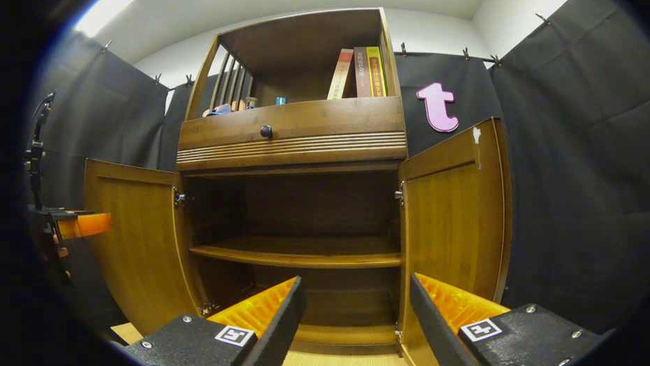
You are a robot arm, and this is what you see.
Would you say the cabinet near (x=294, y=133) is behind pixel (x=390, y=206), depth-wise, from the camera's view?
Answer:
no
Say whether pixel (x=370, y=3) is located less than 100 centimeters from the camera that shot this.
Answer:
no
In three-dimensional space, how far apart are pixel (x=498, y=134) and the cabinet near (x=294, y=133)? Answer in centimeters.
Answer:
38.6 centimeters
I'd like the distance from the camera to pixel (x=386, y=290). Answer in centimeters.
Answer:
75.3 centimeters
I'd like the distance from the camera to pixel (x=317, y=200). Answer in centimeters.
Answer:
81.2 centimeters
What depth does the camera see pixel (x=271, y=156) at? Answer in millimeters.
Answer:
457 millimeters
